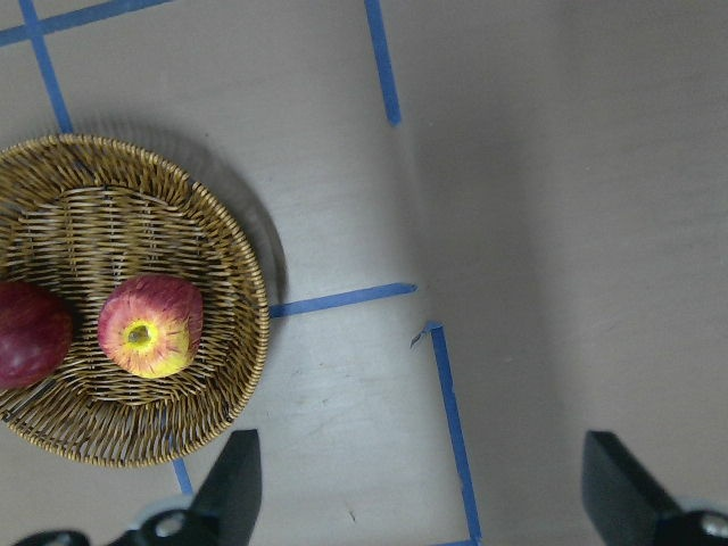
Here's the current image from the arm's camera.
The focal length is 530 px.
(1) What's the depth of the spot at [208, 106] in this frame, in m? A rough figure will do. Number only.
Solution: 0.38
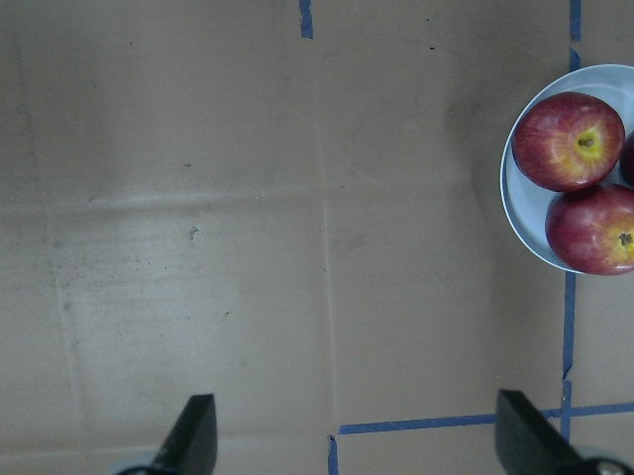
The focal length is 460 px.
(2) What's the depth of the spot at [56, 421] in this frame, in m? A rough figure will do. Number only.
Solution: 0.45
